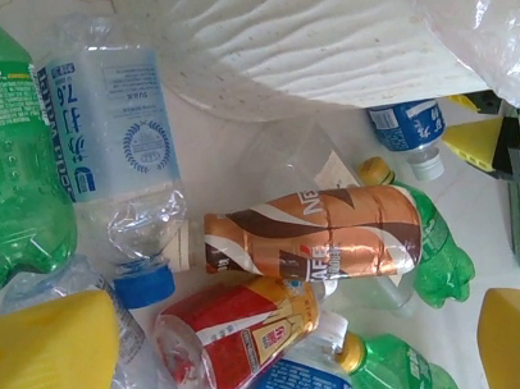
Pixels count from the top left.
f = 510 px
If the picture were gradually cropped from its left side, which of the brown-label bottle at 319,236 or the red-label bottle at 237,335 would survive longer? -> The brown-label bottle
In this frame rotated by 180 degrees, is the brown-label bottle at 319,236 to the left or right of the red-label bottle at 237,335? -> Left
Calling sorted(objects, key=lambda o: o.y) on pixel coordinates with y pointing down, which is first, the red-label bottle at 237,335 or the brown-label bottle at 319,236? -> The brown-label bottle
